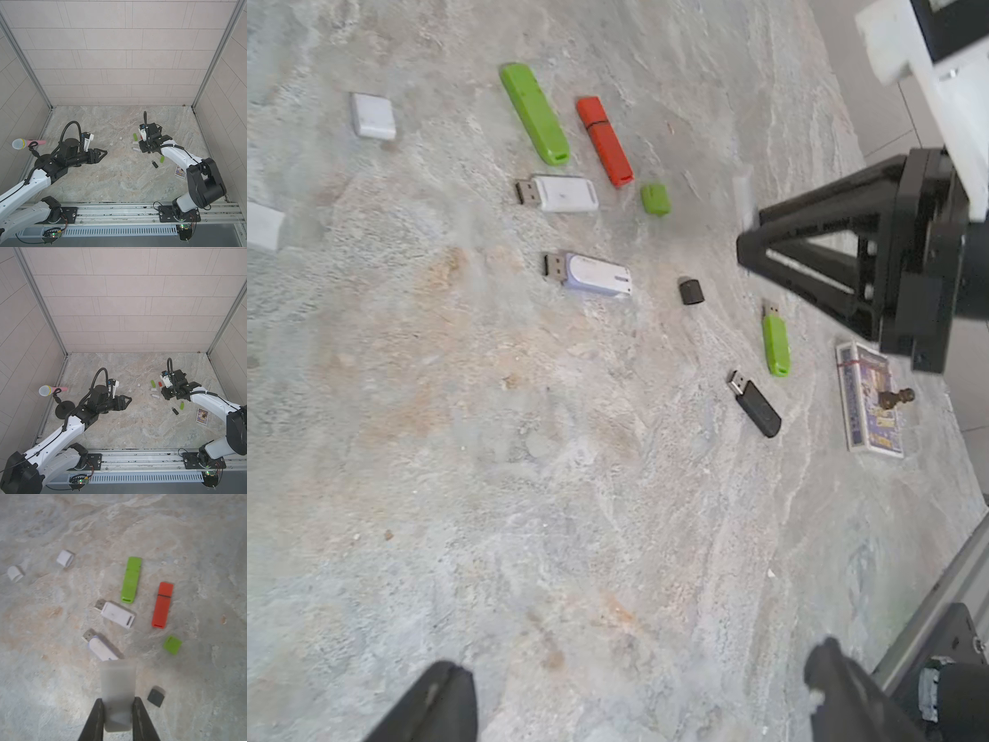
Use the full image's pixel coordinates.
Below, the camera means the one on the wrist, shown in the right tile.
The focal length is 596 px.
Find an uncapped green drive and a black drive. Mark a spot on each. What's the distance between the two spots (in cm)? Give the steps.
Uncapped green drive: pixel (776, 341), depth ~ 44.3 cm
Black drive: pixel (757, 407), depth ~ 40.6 cm
Gap in the image plane ~ 4.7 cm
Depth gap = 44.3 - 40.6 = 3.7 cm
Straight-line distance = sqrt(gap in the image plane**2 + depth gap**2) = sqrt(4.7**2 + 3.7**2) = 6.0 cm
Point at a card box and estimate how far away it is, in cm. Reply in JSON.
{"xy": [867, 397], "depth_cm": 49.6}
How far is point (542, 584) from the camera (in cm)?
27.3
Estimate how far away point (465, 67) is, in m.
0.32
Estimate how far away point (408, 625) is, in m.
0.23
